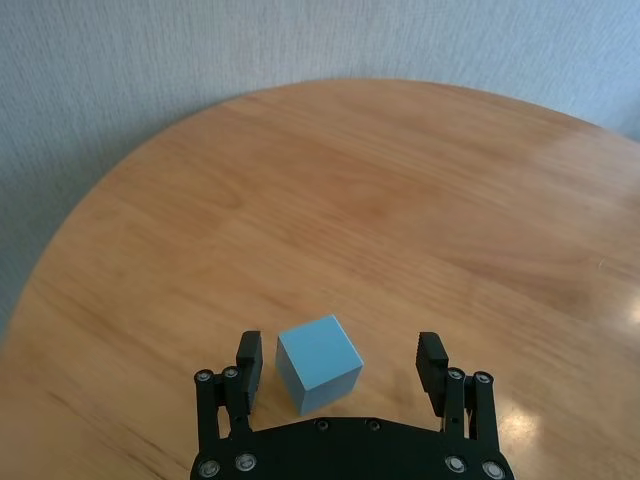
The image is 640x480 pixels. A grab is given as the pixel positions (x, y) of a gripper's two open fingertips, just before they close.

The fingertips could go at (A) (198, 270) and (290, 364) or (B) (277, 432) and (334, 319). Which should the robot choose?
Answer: B

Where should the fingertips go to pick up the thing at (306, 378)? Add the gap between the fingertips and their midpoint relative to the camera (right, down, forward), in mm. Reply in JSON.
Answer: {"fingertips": [[244, 351], [386, 397]], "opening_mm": 75, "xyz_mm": [-1, 65, 197]}

